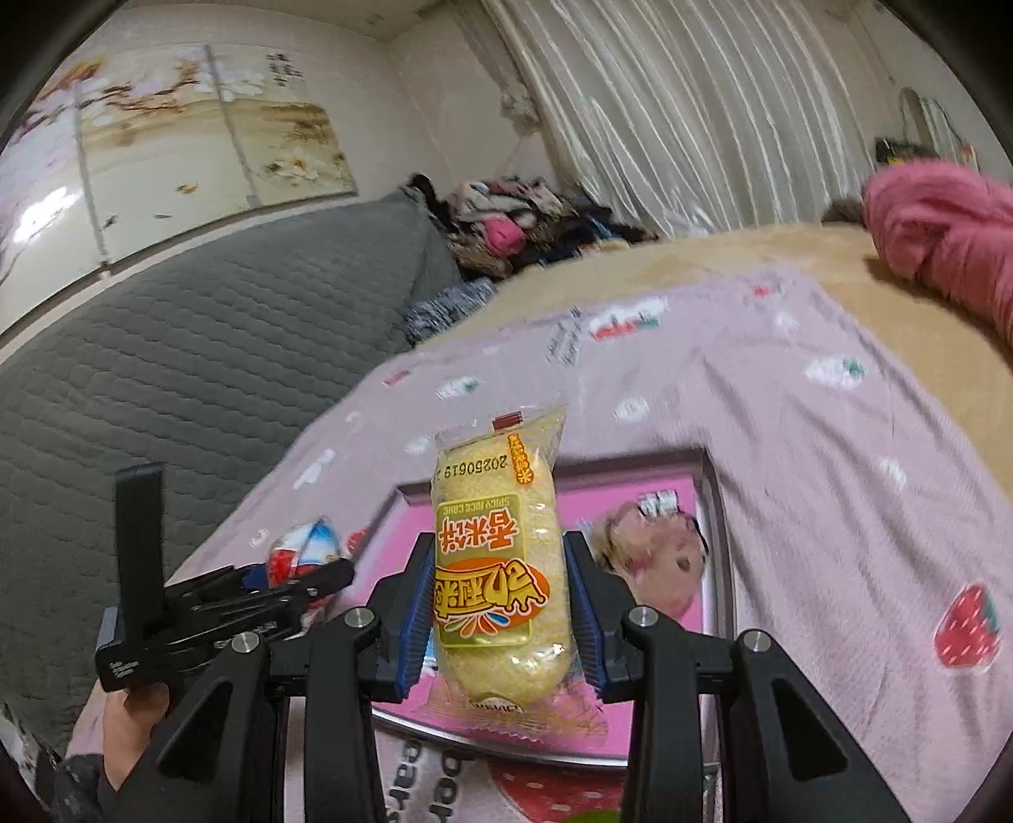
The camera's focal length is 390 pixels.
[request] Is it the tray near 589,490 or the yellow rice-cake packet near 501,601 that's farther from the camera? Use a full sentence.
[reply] In this photo, of the tray near 589,490 and the yellow rice-cake packet near 501,601, the more distant one is the tray.
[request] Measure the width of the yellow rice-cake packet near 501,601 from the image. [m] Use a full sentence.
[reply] For the yellow rice-cake packet near 501,601, the width is 0.035 meters.
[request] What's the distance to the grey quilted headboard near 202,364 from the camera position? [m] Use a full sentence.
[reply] The grey quilted headboard near 202,364 appears at a camera distance of 0.628 meters.
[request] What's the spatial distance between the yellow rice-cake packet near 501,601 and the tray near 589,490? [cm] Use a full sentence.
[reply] As the crow flies, the yellow rice-cake packet near 501,601 to the tray near 589,490 is 23.9 centimeters.
